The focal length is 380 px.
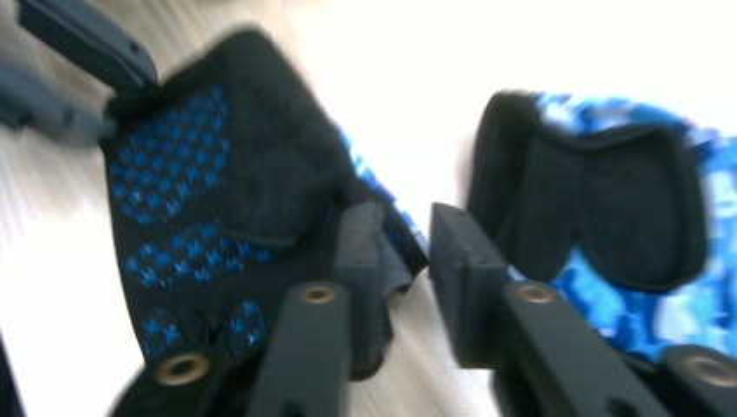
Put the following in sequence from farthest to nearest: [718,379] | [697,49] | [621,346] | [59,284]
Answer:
[697,49] → [59,284] → [621,346] → [718,379]

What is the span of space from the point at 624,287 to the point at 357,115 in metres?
0.10

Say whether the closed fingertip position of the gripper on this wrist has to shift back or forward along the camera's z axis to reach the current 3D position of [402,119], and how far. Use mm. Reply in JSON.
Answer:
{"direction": "forward", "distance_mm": 34}

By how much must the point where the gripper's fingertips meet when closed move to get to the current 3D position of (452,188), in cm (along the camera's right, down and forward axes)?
(2.2, -1.4, 2.3)

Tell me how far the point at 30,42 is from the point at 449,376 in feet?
0.69

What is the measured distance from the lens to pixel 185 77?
5.44 inches

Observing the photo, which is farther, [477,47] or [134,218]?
[477,47]

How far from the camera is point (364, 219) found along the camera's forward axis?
0.09m

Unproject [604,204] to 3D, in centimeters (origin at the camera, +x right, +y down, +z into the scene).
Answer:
(7.3, -0.1, 11.7)

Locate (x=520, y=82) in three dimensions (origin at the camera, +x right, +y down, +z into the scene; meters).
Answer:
(0.062, -0.051, 0.153)

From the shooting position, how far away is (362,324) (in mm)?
67

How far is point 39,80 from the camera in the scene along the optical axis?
107 millimetres

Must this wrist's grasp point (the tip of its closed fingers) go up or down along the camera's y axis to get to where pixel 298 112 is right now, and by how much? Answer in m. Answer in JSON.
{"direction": "up", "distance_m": 0.035}

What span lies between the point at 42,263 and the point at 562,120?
0.578 ft

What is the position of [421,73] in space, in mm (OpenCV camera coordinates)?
(22, -55, 154)

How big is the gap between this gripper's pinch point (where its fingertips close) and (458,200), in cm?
3.3

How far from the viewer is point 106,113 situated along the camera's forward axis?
0.13 metres

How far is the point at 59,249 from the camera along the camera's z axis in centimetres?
12.7

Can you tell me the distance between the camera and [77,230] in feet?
0.43

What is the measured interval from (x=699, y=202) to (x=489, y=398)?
87 mm

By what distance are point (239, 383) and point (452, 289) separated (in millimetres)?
42

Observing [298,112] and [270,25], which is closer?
[298,112]

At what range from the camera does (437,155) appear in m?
0.14

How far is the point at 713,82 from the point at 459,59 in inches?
4.04

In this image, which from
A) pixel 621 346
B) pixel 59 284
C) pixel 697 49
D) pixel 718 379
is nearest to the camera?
pixel 718 379

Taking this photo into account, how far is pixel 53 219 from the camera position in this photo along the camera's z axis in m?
0.13

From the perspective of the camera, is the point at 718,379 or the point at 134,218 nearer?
the point at 718,379
